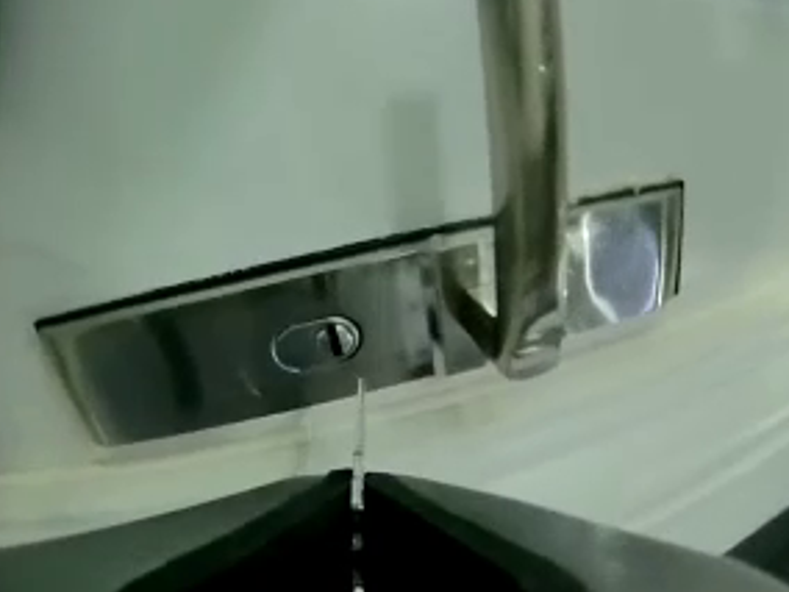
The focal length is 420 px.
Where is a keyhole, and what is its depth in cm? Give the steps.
Position in the image: (315, 346)
Edges: (274, 355), (359, 331)
Apparent size = √((359 - 274)² + (355 - 331)²) = 88 px
Physical size ≈ 4.0 cm
Depth = focal length · physical size / apparent size = 420 · 4.0 / 88 = 19.1 cm
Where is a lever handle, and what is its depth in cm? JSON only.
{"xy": [515, 132], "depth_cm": 11.7}
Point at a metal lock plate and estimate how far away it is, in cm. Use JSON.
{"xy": [195, 362], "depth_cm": 17.9}
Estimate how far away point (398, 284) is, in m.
0.18
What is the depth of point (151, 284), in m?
0.17
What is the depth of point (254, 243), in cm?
17.6
